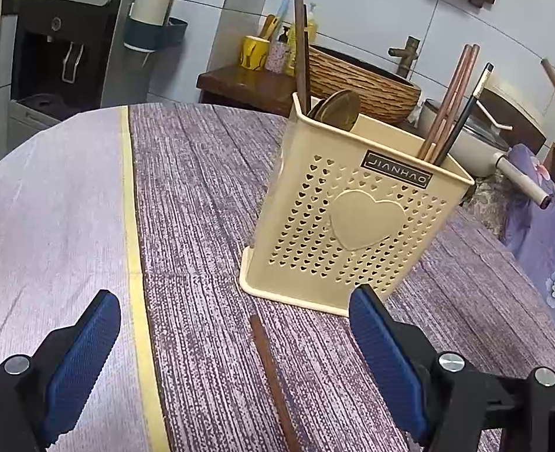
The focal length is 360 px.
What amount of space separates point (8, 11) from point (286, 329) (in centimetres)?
97.1

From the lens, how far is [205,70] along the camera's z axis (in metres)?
0.913

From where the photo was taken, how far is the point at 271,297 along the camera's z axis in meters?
0.297

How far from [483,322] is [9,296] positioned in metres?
0.471

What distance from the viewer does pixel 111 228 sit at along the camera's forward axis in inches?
11.68

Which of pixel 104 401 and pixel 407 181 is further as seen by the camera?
pixel 407 181

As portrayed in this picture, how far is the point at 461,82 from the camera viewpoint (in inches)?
10.87

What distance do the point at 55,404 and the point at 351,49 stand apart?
4.330 ft

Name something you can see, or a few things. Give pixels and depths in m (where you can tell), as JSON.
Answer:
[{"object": "wooden spoon", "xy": [341, 110], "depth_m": 0.243}, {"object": "brown chopstick", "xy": [287, 428], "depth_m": 0.206}, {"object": "cream perforated utensil holder", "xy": [355, 219], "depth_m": 0.253}, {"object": "purple-clothed round table", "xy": [221, 176], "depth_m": 0.437}, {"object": "water dispenser", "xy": [75, 34]}]

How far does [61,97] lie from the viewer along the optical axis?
2.467ft

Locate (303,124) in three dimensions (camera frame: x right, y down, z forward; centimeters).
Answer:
(1.7, -6.2, 21.5)

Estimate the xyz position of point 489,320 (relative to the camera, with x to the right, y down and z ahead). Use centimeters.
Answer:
(26.2, 11.9, 37.8)

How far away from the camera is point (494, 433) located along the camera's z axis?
0.787 feet

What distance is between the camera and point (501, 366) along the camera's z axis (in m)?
0.316

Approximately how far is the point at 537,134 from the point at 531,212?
1.226 feet

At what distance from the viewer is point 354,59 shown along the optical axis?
3.555 ft

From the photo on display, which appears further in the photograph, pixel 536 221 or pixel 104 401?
pixel 536 221

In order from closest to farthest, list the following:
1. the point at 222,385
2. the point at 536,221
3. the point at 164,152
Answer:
the point at 222,385 → the point at 164,152 → the point at 536,221
